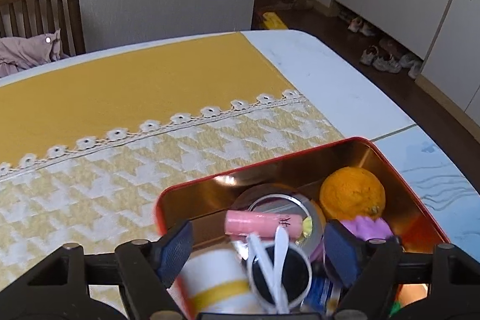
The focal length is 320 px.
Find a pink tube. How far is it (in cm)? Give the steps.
Position in the image: (259, 223)
Edges: (225, 222), (302, 227)
Apparent size = √((302 - 225)² + (227 - 222)²) = 77 px
Actual size ≈ 5.4 cm
Distance from the camera = focal length × actual size / apparent size = 320 × 5.4 / 77 = 22.4 cm
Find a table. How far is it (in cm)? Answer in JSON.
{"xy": [329, 72], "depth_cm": 44.8}
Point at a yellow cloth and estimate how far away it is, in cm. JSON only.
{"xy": [101, 106], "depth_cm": 33.3}
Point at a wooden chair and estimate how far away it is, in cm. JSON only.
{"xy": [30, 9], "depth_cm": 73.4}
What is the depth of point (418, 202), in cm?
22.1
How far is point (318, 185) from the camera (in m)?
0.282
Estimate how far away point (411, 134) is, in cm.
38.0
